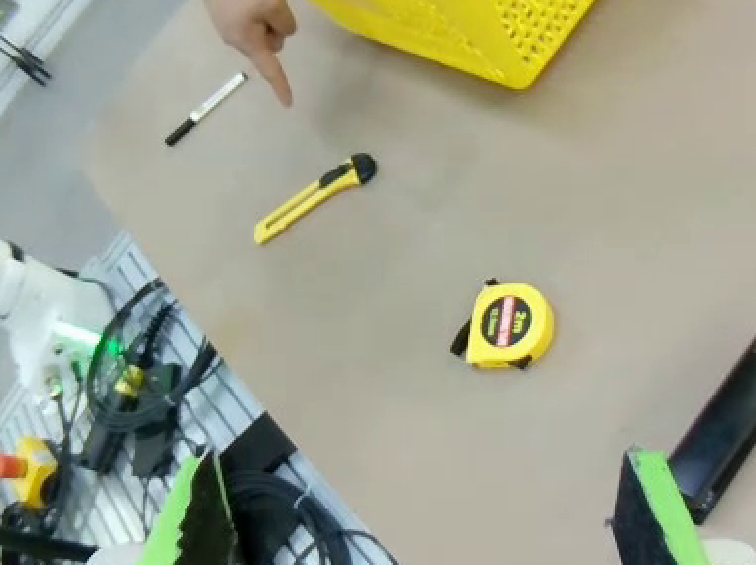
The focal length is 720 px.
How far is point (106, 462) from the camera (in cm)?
88.2
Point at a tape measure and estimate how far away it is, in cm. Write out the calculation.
Position in the image: (506, 322)
Endpoints: (489, 368), (532, 285)
Apparent span = √((532 - 489)² + (368 - 285)²) = 93 px
True span ≈ 6.6 cm
Depth = focal length × true span / apparent span = 720 × 6.6 / 93 = 51.1 cm
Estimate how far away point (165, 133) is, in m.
0.912
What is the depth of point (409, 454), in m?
0.518
